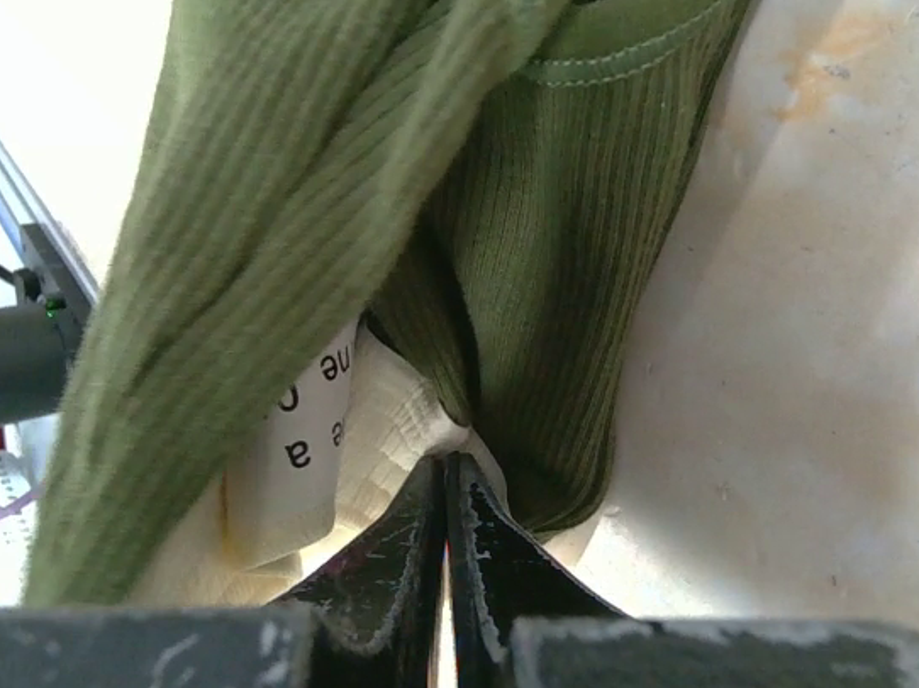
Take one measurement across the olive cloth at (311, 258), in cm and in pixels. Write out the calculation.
Real span ≈ 7.5 cm
Edges: (127, 211), (623, 338)
Apparent span = √((623 - 127)² + (338 - 211)²) = 512 px
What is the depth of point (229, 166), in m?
0.089
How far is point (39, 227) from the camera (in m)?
0.450
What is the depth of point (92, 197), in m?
0.350
